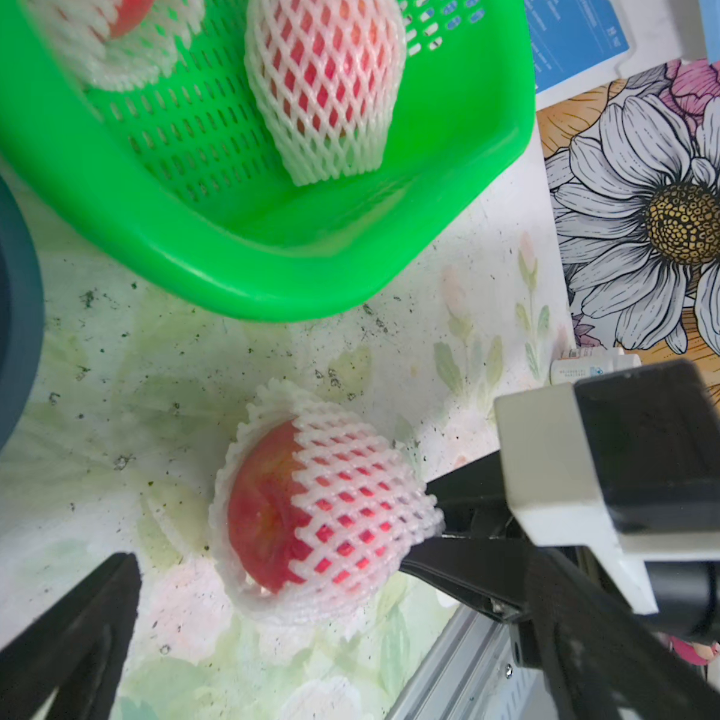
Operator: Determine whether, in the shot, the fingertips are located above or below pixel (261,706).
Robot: Above.
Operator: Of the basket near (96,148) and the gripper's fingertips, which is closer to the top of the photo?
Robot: The basket near (96,148).
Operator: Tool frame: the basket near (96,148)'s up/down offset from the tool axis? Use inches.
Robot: Up: 3.4 inches.
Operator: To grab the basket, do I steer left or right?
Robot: Left.
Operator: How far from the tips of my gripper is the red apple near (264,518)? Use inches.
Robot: Around 2.0 inches.
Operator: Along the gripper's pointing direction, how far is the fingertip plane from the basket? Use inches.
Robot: Around 0.4 inches.
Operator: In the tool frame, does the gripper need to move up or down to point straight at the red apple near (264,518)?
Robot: Down.
